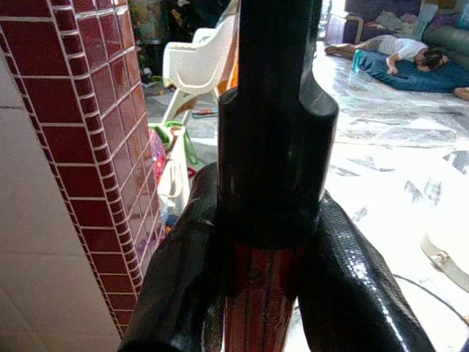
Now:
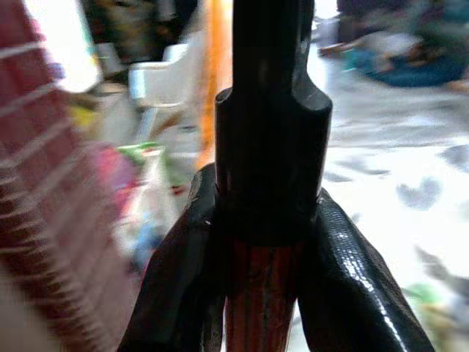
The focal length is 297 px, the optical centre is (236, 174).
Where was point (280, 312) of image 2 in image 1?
on the gripper
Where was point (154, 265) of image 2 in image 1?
on the gripper
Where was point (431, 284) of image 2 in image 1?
[435, 276]
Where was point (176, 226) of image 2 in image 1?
on the gripper
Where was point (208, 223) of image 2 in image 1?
on the gripper
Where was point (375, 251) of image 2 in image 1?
on the gripper
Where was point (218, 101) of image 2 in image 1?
on the gripper
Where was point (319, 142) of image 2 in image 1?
on the gripper
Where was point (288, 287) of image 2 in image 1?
on the gripper
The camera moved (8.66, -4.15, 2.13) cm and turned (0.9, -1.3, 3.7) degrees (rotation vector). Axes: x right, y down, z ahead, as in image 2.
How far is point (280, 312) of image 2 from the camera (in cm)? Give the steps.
Same point in image 1: it moves with the camera, so can't triangulate
Estimated depth: about 7.9 cm
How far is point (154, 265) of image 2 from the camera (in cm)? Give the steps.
Same point in image 1: it moves with the camera, so can't triangulate
Estimated depth: about 6.0 cm
